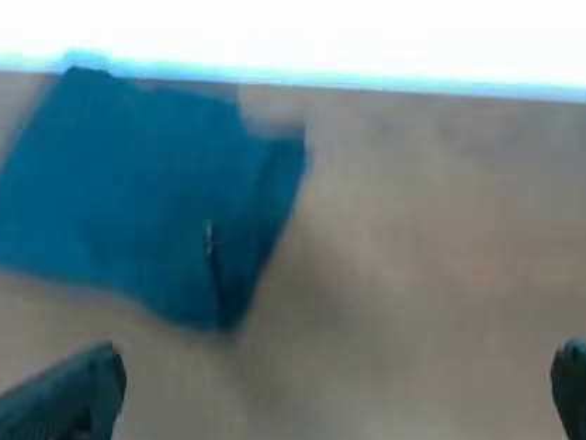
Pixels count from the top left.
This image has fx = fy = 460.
the navy cloth at x=138, y=204 width across (inches) ... 11
